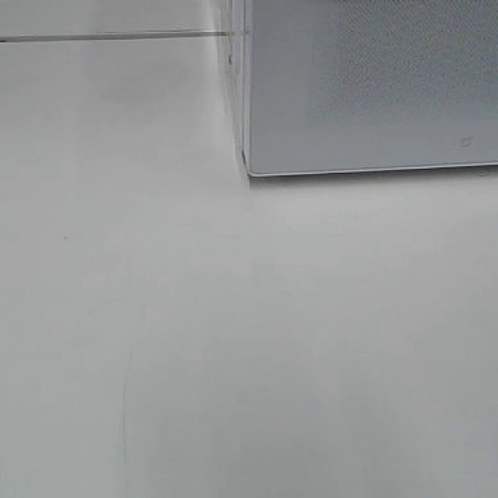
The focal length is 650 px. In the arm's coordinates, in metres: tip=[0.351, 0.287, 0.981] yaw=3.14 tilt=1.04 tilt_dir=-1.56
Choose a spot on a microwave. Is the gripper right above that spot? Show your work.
Microwave: pixel (454, 81)
Spot straight below the gripper: below the image
Gap right in the image ≈ 0.153 m
Gap up in the image ≈ 0.379 m
Image right, in the arm's axes = (cos(yaw), sin(yaw)) = (cos(3.14), sin(3.14)) = (-1.000, 0.002)
Image up, in the arm's axes = (-sin(yaw), cos(yaw)) = (-0.002, -1.000)
Move = gap right × image right + gap up × image up = 0.153 × (-1.000, 0.002) + 0.379 × (-0.002, -1.000) = (-0.154, -0.379) m
Goal = tip + move = (0.351, 0.287) + (-0.154, -0.379) = (0.197, -0.092) m
Length of the move = √((-0.154)² + (-0.379)²) = 0.409 m
Lined up (within 0.02 m)? 0.409 ≥ 0.02, so no
